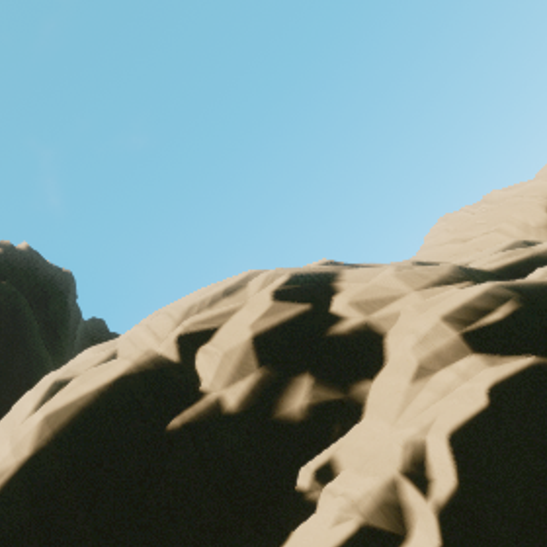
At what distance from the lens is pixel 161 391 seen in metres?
14.2

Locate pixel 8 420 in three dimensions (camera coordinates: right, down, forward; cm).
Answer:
(-615, 339, 1403)

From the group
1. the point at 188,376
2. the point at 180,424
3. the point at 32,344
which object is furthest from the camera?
the point at 32,344

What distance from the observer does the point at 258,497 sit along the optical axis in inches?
489

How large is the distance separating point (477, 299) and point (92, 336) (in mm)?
48517

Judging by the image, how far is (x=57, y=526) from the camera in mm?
11488

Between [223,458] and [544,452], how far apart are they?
545cm

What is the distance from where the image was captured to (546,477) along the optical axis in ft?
38.0

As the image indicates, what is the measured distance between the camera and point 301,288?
15.9 metres

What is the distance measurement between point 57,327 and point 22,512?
1323 inches

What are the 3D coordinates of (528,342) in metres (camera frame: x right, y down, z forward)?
(4.47, 1.14, 13.26)

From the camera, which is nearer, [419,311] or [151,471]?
[151,471]

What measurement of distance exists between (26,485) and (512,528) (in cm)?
807

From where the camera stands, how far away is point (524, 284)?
551 inches

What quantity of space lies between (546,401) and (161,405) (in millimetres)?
7066

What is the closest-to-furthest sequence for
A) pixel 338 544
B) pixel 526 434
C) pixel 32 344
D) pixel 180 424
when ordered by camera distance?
pixel 338 544 → pixel 526 434 → pixel 180 424 → pixel 32 344

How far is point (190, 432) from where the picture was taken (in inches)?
511

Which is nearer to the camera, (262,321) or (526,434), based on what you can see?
(526,434)

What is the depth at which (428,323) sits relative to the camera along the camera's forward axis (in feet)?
43.5

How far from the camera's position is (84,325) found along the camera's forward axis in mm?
59141

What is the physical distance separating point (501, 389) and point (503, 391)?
0.14ft

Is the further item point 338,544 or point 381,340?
point 381,340

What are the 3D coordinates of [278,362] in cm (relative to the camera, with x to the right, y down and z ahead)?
(-7, 182, 1413)
